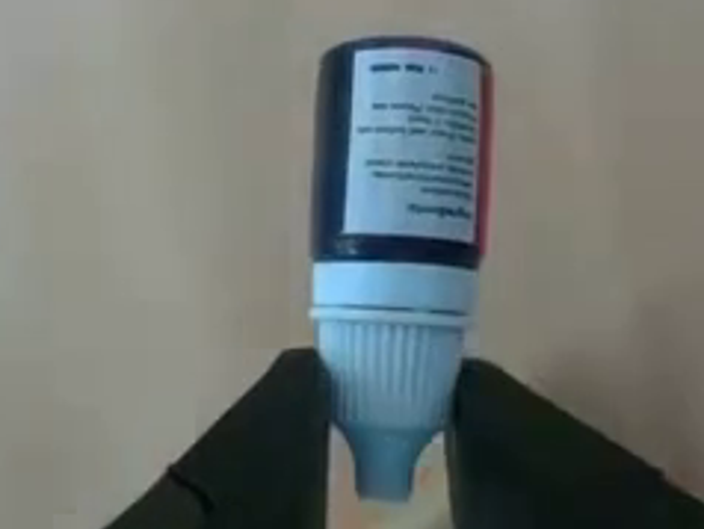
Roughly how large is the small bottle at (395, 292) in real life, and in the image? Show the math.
Actual size ≈ 4.8 cm
Endpoints: (385, 498), (408, 38)
Apparent size = √((408 − 385)² + (498 − 38)²) = 461 px
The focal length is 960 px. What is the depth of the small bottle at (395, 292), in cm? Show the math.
Depth = focal length × actual size ÷ apparent size = 960 × 4.8 ÷ 461 = 10.0 cm
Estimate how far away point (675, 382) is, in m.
0.166
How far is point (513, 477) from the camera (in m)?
0.080
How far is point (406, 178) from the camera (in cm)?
9.7
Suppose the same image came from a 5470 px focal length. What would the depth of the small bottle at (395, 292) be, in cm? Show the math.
Depth = focal length × actual size ÷ apparent size = 5470 × 4.8 ÷ 461 = 57.0 cm
